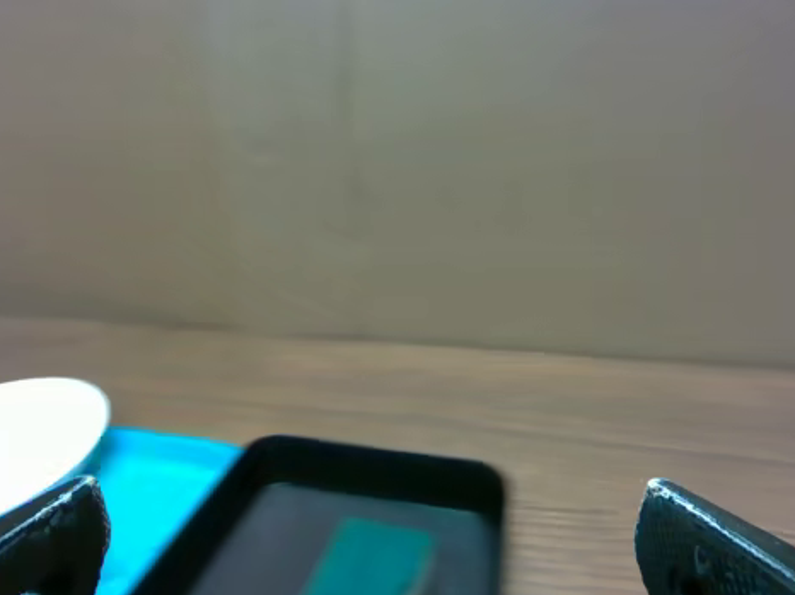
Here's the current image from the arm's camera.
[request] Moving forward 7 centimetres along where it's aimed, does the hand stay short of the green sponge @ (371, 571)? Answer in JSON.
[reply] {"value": true}
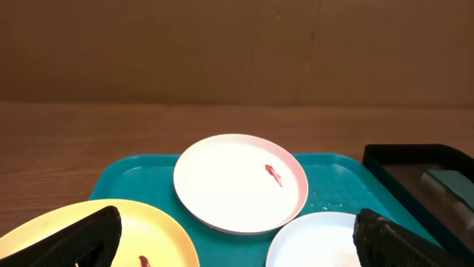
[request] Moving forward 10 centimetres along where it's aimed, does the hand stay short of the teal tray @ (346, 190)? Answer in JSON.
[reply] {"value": true}
